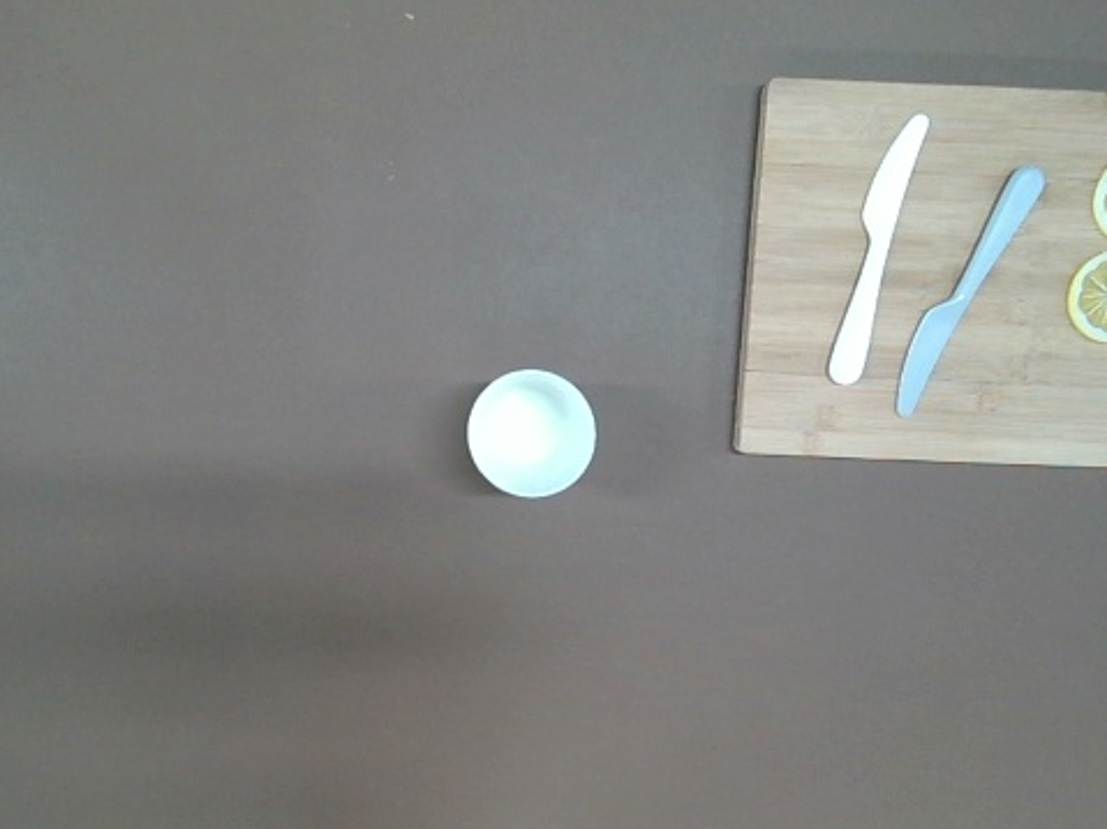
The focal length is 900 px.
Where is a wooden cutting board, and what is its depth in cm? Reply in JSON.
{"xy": [1022, 391], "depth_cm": 60.3}
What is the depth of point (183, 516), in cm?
62.4
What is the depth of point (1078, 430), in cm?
60.9
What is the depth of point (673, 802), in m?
0.669
